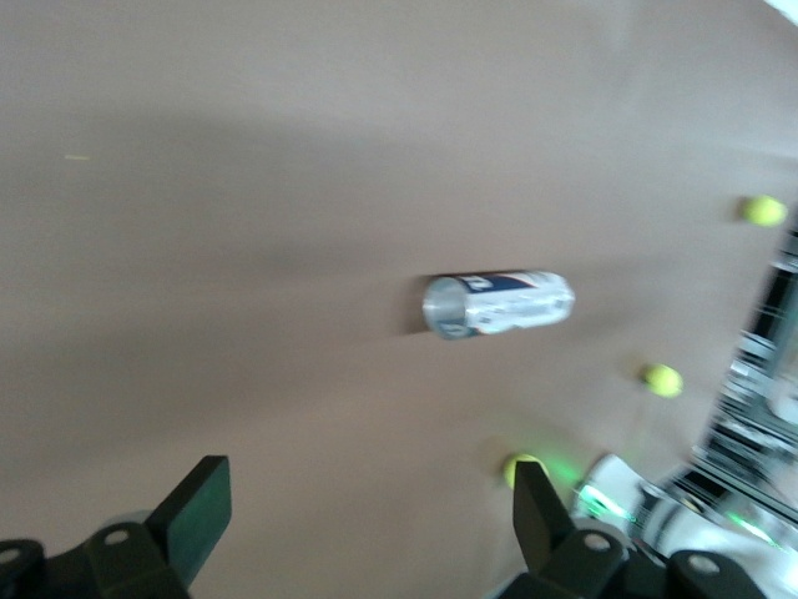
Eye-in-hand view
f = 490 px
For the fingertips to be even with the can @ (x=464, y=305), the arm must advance 40.0 cm.
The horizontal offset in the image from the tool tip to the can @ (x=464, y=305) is 8.1 cm right.
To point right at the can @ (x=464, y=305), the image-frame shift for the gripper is up.
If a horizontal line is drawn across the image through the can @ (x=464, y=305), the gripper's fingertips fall below it.
